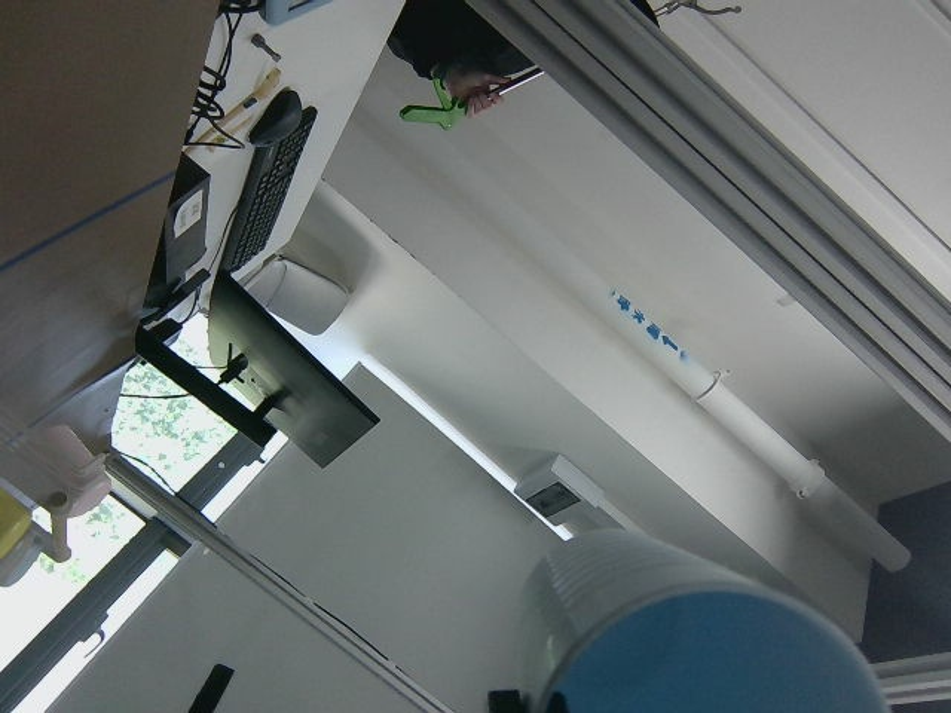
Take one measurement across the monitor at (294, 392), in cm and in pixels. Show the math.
True size ≈ 31.1 cm
Endpoints: (209, 311), (350, 446)
Size in pixels = sqrt((350 - 209)^2 + (446 - 311)^2) = 195 px
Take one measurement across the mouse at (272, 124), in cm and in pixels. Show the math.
True size ≈ 10.3 cm
Endpoints: (253, 144), (299, 98)
Size in pixels = sqrt((299 - 253)^2 + (144 - 98)^2) = 65 px
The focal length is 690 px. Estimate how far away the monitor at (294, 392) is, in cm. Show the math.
Distance from the camera = focal length * true size / size in pixels = 690 * 31.1 / 195 = 110.0 cm
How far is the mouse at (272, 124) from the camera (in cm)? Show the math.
Distance from the camera = focal length * true size / size in pixels = 690 * 10.3 / 65 = 109.3 cm
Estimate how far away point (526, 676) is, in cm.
21.3
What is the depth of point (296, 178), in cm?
142.6
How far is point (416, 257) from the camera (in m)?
2.39
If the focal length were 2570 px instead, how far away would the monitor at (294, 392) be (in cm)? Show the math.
Distance from the camera = focal length * true size / size in pixels = 2570 * 31.1 / 195 = 409.9 cm
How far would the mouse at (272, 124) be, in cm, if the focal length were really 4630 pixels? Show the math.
Distance from the camera = focal length * true size / size in pixels = 4630 * 10.3 / 65 = 733.7 cm
